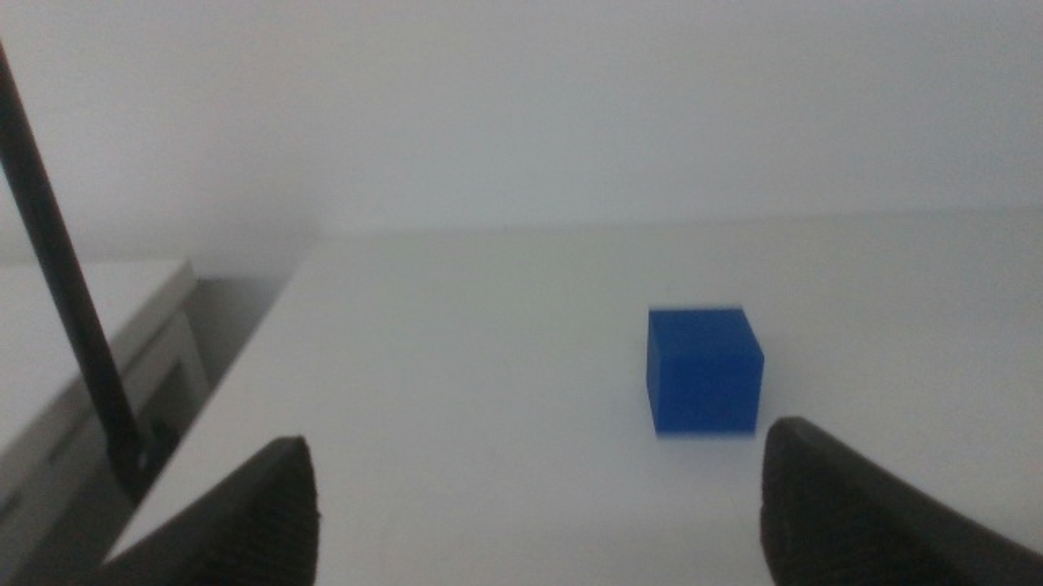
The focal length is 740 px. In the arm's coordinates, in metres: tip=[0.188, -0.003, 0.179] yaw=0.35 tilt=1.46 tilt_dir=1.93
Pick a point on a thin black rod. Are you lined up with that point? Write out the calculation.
Thin black rod: at (74, 310)
Where the gripper would land if it went straight down: below the image
Error right in the image ≈ -0.265 m
Error up in the image ≈ 0.283 m
Image right, in the arm's axes = (cos(yaw), sin(yaw)) = (cos(0.35), sin(0.35)) = (0.939, 0.343)
Image up, in the arm's axes = (-sin(yaw), cos(yaw)) = (-0.343, 0.939)
Move = error right × image right + error up × image up = -0.265 × (0.939, 0.343) + 0.283 × (-0.343, 0.939) = (-0.346, 0.175) m
Goal = tip + move = (0.188, -0.003) + (-0.346, 0.175) = (-0.158, 0.172) m
Distance to move = √((-0.346)² + 0.175²) = 0.388 m
Lined up (within 0.02 m)? 0.388 ≥ 0.02, so no
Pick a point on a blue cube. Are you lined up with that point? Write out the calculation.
Blue cube: at (703, 373)
Where the gripper would land if it went straight down: below the image
Error right in the image ≈ 0.082 m
Error up in the image ≈ 0.218 m
Image right, in the arm's axes = (cos(yaw), sin(yaw)) = (cos(0.35), sin(0.35)) = (0.939, 0.343)
Image up, in the arm's axes = (-sin(yaw), cos(yaw)) = (-0.343, 0.939)
Move = error right × image right + error up × image up = 0.082 × (0.939, 0.343) + 0.218 × (-0.343, 0.939) = (0.002, 0.233) m
Goal = tip + move = (0.188, -0.003) + (0.002, 0.233) = (0.190, 0.230) m
Distance to move = √(0.002² + 0.233²) = 0.233 m
Lined up (within 0.02 m)? 0.233 ≥ 0.02, so no
